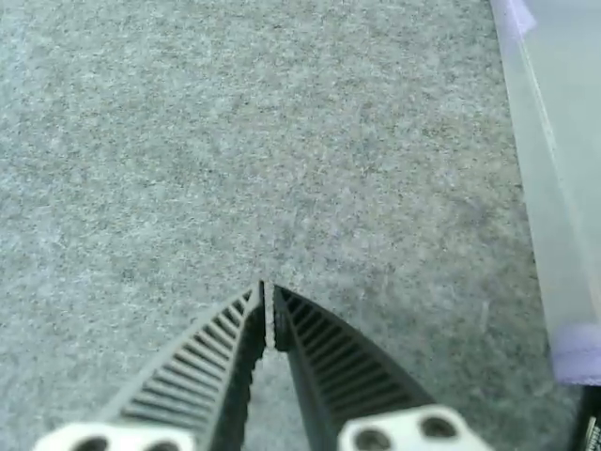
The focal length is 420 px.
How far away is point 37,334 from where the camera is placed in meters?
0.181

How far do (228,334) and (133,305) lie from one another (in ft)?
0.309

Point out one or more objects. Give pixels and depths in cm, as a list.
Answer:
- pouch [563, 187]: 19.6 cm

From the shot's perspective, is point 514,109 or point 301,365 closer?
point 301,365

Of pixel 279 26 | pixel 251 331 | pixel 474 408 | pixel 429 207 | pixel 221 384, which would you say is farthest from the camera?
pixel 279 26

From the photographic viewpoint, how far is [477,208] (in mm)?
194

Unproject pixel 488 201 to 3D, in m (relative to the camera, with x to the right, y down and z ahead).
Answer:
(0.087, -0.011, 0.195)

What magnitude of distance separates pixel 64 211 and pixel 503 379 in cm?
20.7

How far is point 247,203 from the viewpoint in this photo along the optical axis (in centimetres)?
20.1

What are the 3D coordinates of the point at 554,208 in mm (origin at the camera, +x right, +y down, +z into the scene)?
(116, -8, 192)

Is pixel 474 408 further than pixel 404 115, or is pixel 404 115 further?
pixel 404 115

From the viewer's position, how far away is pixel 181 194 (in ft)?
0.674

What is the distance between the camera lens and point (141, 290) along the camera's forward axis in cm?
18.6

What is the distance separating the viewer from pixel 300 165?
0.208 metres

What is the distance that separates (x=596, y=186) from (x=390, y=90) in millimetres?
107

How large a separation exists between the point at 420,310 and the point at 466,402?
0.037m

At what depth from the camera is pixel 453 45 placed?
0.771ft

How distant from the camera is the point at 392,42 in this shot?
0.238 m
